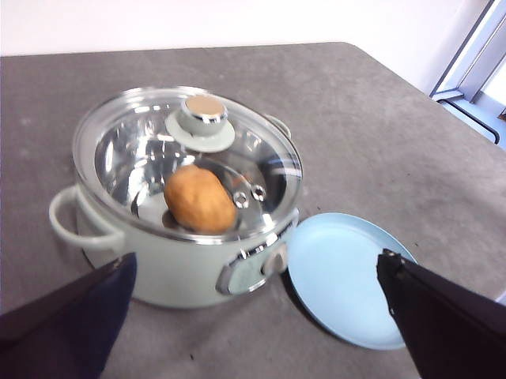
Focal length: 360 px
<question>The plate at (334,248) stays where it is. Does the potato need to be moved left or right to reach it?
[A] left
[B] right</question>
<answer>[B]</answer>
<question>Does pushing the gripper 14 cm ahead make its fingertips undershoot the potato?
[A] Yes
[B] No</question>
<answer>[A]</answer>
